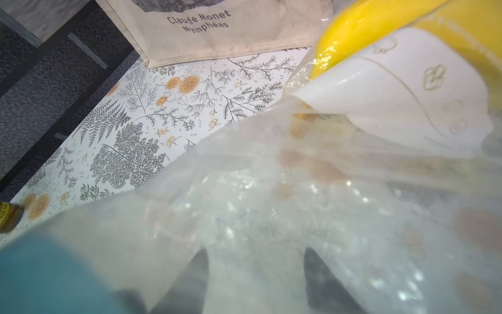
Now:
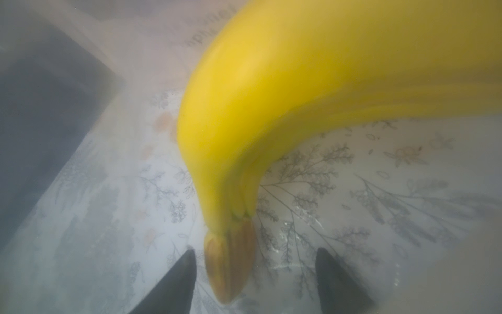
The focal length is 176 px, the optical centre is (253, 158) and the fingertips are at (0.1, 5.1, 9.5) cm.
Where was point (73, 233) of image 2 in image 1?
[105, 153]
